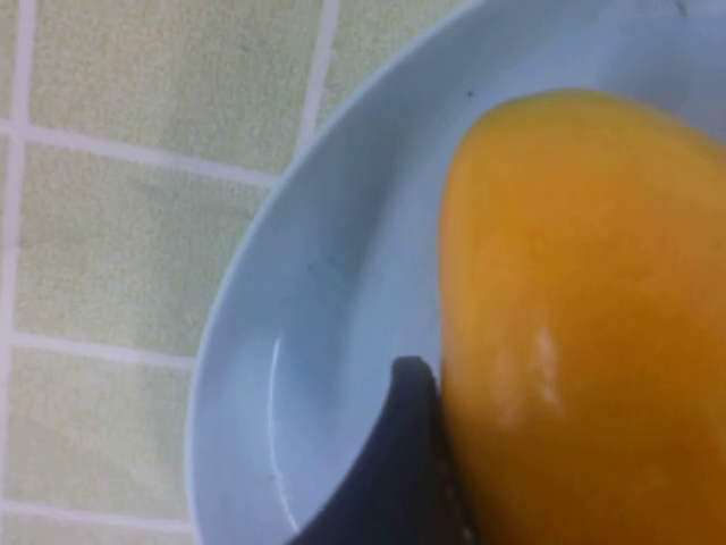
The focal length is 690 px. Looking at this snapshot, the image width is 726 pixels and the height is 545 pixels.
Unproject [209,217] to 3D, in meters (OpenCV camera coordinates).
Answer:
(-0.031, -0.014, 0.140)

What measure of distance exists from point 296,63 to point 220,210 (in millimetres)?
33

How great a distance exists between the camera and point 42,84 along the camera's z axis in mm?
131

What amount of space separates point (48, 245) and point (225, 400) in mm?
48

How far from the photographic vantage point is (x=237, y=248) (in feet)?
0.468

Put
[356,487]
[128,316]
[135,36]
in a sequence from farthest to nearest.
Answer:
[128,316]
[135,36]
[356,487]

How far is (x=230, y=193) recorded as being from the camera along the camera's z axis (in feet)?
0.459

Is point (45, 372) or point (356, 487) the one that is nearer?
point (356, 487)

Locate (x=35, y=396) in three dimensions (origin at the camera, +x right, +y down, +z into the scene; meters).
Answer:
(-0.072, 0.024, 0.154)

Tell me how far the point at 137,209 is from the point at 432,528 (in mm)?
97

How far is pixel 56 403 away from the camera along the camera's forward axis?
0.509ft

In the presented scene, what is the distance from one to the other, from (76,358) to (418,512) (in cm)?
10.1

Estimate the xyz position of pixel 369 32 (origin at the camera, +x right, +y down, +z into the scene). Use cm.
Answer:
(0.2, -4.9, 13.4)

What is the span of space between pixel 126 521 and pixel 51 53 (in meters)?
0.106

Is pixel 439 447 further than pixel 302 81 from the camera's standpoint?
No

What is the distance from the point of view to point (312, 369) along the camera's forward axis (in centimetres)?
15.2

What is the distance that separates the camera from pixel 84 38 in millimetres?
129

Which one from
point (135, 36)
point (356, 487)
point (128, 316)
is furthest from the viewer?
point (128, 316)

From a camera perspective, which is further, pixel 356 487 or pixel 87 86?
pixel 87 86

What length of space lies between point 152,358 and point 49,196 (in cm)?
4.0

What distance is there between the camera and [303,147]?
0.458 feet

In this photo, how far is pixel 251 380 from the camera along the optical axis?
148 mm

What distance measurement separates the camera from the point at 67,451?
15.9 centimetres
